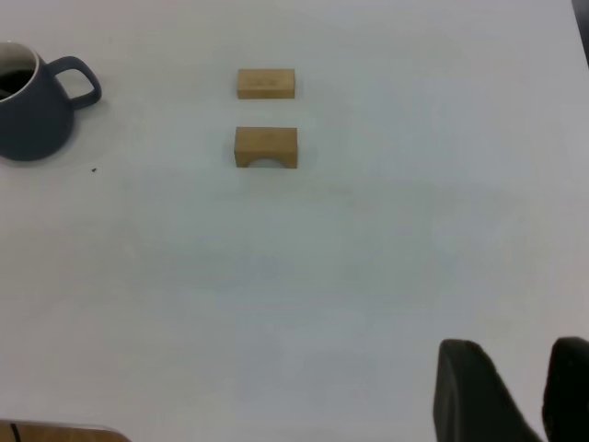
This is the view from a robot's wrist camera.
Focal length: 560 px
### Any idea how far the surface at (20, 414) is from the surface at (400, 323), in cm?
Somewhere around 31.7 centimetres.

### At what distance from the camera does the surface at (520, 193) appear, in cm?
54.2 centimetres from the camera.

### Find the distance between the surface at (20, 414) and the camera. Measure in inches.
17.6 inches, roughly.

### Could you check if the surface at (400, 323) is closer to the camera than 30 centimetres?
no

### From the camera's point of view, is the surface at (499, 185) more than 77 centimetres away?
no

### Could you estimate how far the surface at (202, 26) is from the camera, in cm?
Its depth is about 64.9 centimetres.

